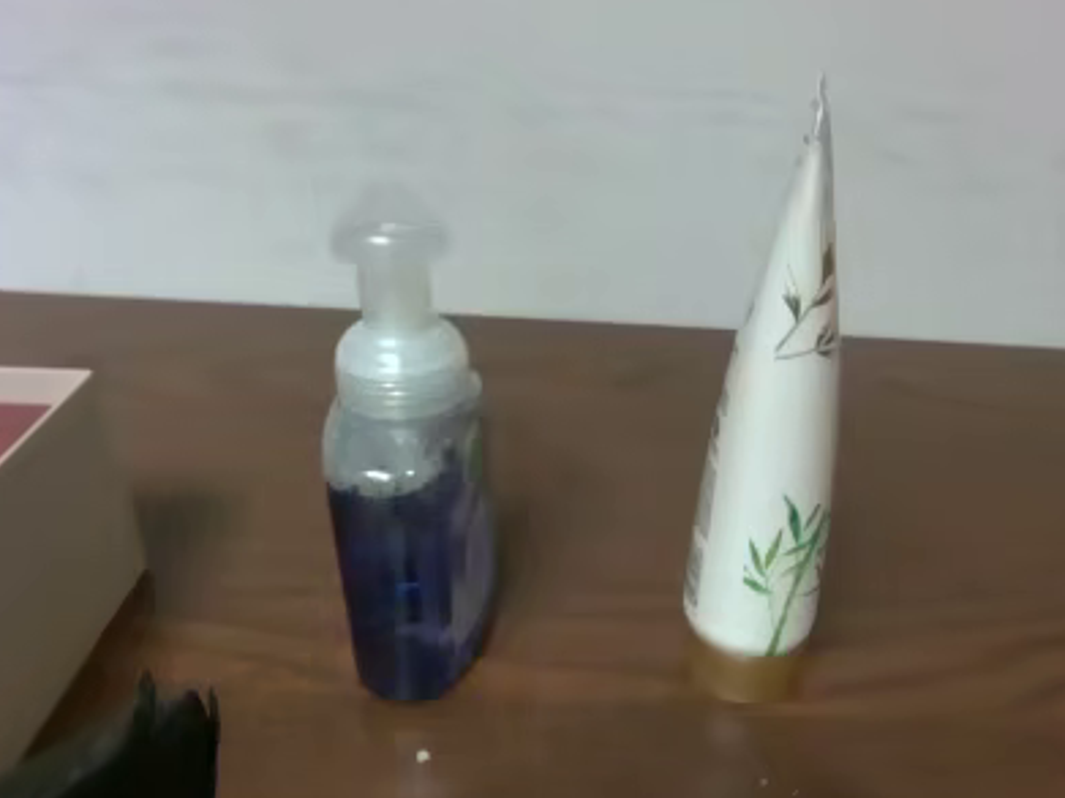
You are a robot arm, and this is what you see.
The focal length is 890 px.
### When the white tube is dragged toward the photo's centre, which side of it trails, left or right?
right

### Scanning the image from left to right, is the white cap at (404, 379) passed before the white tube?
yes

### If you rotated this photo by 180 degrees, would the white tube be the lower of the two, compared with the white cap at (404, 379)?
no

